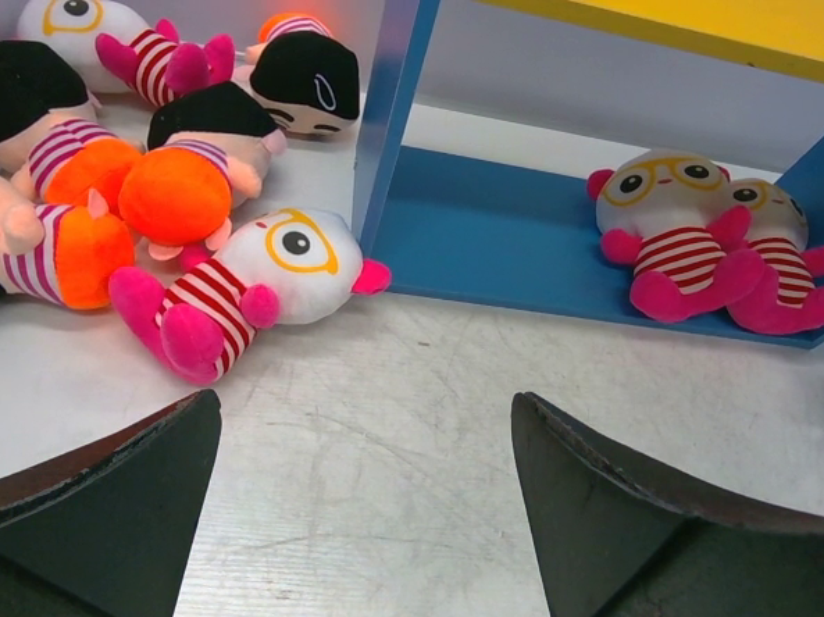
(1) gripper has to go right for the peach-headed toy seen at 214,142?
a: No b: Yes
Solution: a
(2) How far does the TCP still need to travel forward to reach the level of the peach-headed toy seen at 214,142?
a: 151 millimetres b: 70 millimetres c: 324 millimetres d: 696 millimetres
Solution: c
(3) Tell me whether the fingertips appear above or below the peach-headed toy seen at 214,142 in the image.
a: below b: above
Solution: a
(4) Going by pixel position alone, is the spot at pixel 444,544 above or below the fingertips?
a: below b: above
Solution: a
